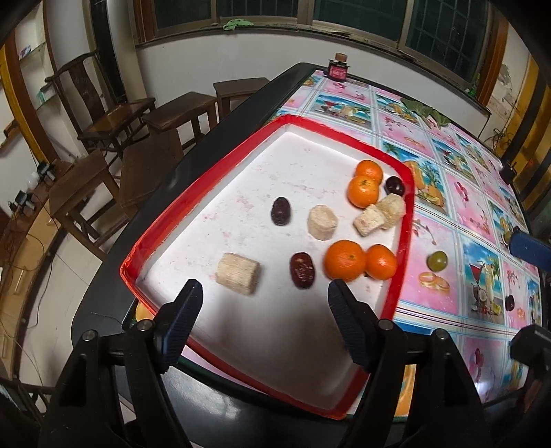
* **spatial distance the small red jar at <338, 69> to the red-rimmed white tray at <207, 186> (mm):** 550
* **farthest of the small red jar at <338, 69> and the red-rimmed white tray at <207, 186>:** small red jar
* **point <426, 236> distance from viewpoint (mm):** 210
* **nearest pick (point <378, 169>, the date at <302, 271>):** date at <302, 271>
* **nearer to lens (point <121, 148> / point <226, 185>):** point <226, 185>
